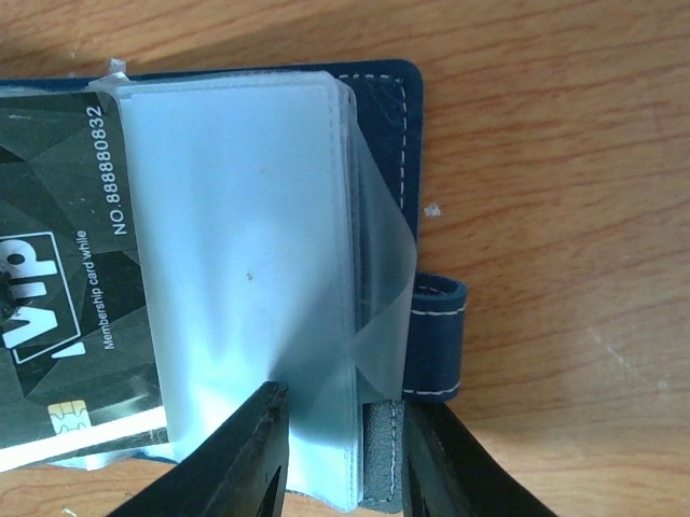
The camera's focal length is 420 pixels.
> how far apart the point at (142, 218) and the point at (226, 294)
(Unit: mm) Return JSON.
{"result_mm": 24}
> The point at (592, 473) is how far from the point at (443, 501) (mm)? Return JSON.
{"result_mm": 53}
> The point at (226, 294) — depth (mm)? Return JSON.
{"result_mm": 87}
> Measure the point at (333, 214) to the point at (87, 495), straight line. (Unit: mm) Return JSON.
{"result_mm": 136}
> Does the point at (333, 214) fall at a range of less than 100 millimetres from the camera? Return JSON.
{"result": true}
> Of the two, the point at (87, 495) and the point at (591, 304), which one is farther back? Return JSON.
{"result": "point at (87, 495)"}
> How far does the point at (443, 501) lie from the point of view of this shot (mm)? Return JSON.
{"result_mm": 59}
> camera to the point at (142, 218) distance pls
(Unit: mm) Return JSON.
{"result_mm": 87}
